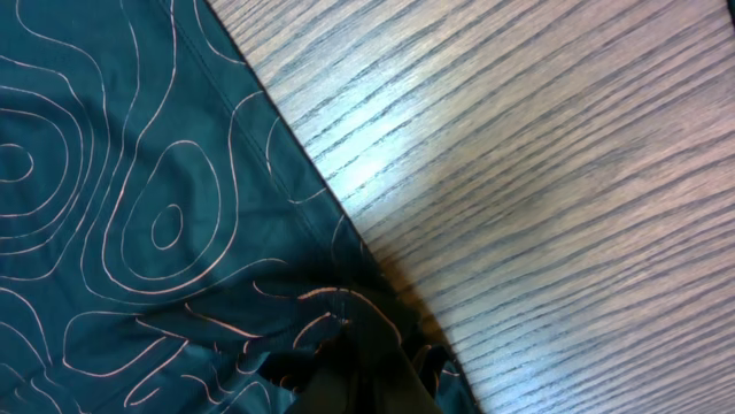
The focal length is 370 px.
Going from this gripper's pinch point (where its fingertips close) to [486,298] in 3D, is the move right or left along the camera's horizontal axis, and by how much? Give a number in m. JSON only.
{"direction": "right", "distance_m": 0.057}

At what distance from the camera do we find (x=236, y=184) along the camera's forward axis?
7.14 inches

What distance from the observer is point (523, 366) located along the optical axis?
0.174 m

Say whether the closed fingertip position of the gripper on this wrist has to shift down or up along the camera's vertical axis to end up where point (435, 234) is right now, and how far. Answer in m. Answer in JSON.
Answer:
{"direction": "up", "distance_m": 0.022}

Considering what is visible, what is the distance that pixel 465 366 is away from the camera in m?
0.178

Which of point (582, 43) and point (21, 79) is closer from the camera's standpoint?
point (582, 43)

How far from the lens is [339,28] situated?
16.5cm

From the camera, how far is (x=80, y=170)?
0.627 feet

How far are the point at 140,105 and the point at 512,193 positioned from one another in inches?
7.19

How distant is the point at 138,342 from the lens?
0.200m

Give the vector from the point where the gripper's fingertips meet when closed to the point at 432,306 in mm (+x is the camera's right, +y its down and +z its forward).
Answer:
(32, 13, 82)

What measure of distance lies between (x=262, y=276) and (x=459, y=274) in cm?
9.6

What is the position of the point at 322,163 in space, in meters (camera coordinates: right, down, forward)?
(-0.020, -0.019, 0.174)

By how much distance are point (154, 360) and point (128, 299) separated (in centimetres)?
3.6

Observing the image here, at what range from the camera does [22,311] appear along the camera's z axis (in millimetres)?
207

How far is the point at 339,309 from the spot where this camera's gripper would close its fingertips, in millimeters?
83

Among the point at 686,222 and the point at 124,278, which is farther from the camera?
the point at 124,278

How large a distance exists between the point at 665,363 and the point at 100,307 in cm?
28.1

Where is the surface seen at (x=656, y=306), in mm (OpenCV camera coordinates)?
(129, 45, 163)

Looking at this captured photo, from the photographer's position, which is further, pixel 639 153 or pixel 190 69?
pixel 190 69

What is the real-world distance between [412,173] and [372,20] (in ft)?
0.227

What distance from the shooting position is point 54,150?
0.192 meters

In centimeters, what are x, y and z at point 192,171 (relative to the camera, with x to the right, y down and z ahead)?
(-8.5, -1.7, 18.4)

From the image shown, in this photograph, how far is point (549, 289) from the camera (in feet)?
0.552

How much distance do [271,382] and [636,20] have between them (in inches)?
9.29
